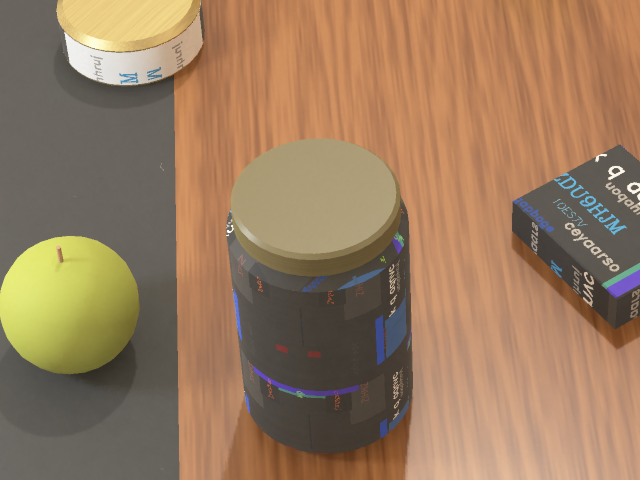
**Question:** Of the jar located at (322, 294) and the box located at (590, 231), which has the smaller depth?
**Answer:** The jar.

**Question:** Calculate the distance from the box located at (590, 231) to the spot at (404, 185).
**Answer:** Approx. 11.8 centimeters.

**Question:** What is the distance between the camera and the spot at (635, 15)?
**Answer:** Approx. 130.8 centimeters.

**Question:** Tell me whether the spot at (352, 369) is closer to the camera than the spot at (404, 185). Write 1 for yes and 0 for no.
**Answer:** 1

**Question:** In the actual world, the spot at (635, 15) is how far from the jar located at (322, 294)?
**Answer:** Approx. 39.4 centimeters.

